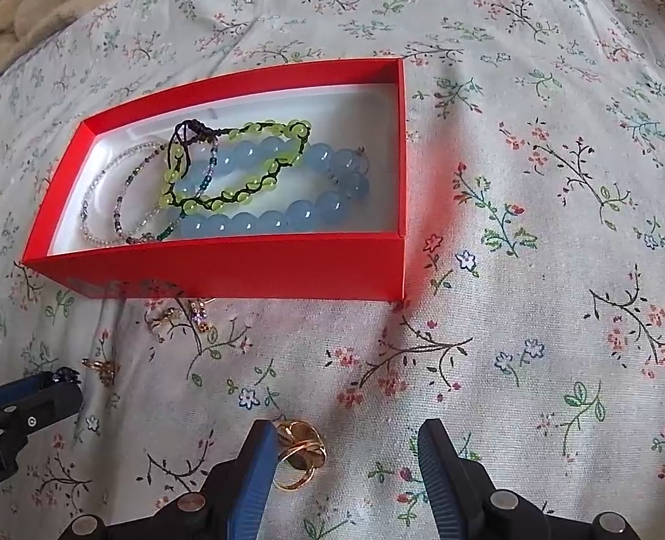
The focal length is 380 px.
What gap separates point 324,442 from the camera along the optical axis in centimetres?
14.0

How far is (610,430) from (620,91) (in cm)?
23.3

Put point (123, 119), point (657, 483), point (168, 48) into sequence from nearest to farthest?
1. point (657, 483)
2. point (123, 119)
3. point (168, 48)

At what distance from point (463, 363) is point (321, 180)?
9.2cm

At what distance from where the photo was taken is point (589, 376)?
12.7 centimetres

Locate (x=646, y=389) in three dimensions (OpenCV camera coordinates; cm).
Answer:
(14.0, 4.6, 11.8)

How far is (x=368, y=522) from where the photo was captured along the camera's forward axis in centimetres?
12.1

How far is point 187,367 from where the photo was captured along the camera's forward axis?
162mm

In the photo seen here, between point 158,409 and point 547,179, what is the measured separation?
0.22 metres

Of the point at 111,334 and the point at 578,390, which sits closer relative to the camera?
the point at 578,390

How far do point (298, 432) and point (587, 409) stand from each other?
12.2 centimetres

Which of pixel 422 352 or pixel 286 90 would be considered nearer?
pixel 422 352

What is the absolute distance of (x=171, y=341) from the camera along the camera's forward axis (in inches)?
6.65

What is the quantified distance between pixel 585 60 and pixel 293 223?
0.29 metres

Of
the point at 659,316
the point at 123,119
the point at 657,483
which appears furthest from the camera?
the point at 123,119

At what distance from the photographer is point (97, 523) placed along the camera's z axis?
0.189 ft

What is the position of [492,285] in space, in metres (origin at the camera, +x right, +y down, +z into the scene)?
(0.068, 0.005, 0.152)

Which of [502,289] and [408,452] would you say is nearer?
[408,452]

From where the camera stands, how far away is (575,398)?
125mm

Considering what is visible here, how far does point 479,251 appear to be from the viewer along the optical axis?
6.23 inches

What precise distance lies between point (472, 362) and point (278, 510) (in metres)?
0.10

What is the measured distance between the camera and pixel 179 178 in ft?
0.48

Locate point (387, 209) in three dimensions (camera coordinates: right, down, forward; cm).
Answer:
(1.9, -2.2, 13.0)
